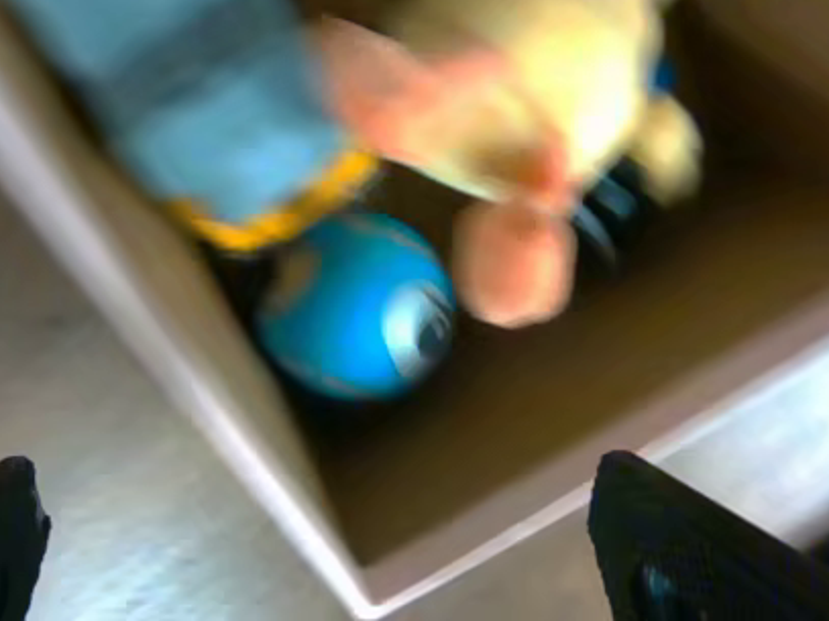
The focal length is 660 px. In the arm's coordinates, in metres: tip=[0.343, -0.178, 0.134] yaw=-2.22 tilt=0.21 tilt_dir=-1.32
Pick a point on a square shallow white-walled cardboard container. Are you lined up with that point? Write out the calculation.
Square shallow white-walled cardboard container: at (821, 241)
Spot straight below the gripper: (276, 272)
Error right in the image ≈ 0.145 m
Error up in the image ≈ 0.014 m
Image right, in the arm's axes = (cos(yaw), sin(yaw)) = (cos(-2.22), sin(-2.22)) = (-0.605, -0.797)
Image up, in the arm's axes = (-sin(yaw), cos(yaw)) = (0.797, -0.605)
Move = error right × image right + error up × image up = 0.145 × (-0.605, -0.797) + 0.014 × (0.797, -0.605) = (-0.077, -0.124) m
Goal = tip + move = (0.343, -0.178) + (-0.077, -0.124) = (0.266, -0.302) m
Distance to move = √((-0.077)² + (-0.124)²) = 0.146 m
Lined up (within 0.02 m)? 0.146 ≥ 0.02, so no
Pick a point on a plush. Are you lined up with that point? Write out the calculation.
Plush: at (495, 92)
Spot straight below the gripper: (276, 272)
Error right in the image ≈ 0.046 m
Error up in the image ≈ 0.052 m
Image right, in the arm's axes = (cos(yaw), sin(yaw)) = (cos(-2.22), sin(-2.22)) = (-0.605, -0.797)
Image up, in the arm's axes = (-sin(yaw), cos(yaw)) = (0.797, -0.605)
Move = error right × image right + error up × image up = 0.046 × (-0.605, -0.797) + 0.052 × (0.797, -0.605) = (0.014, -0.068) m
Goal = tip + move = (0.343, -0.178) + (0.014, -0.068) = (0.357, -0.246) m
Distance to move = √(0.014² + (-0.068)²) = 0.069 m
Lined up (within 0.02 m)? 0.069 ≥ 0.02, so no
